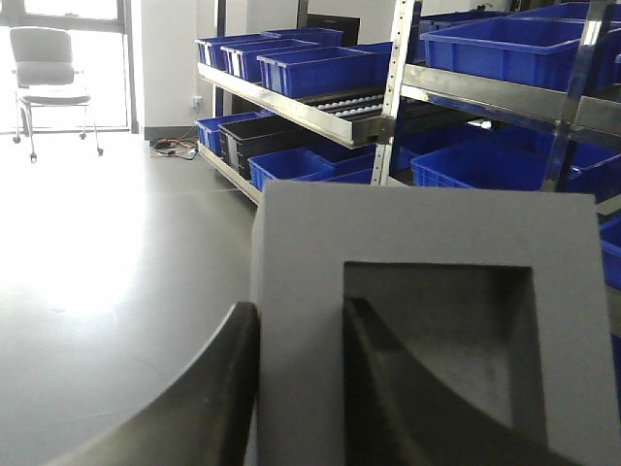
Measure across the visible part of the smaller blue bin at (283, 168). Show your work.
Physical size: about 38.6 cm
Edge pixels: (251, 173), (323, 162)
Size in the image = sqrt((323 - 251)^2 + (173 - 162)^2) = 73 px
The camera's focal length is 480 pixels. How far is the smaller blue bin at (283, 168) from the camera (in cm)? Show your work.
Depth = focal length * physical size / size in the image = 480 * 38.6 / 73 = 253.8 cm
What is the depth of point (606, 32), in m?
1.083
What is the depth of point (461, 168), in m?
1.694
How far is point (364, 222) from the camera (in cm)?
12.1
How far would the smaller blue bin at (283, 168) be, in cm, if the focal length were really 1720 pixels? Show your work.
Depth = focal length * physical size / size in the image = 1720 * 38.6 / 73 = 909.5 cm
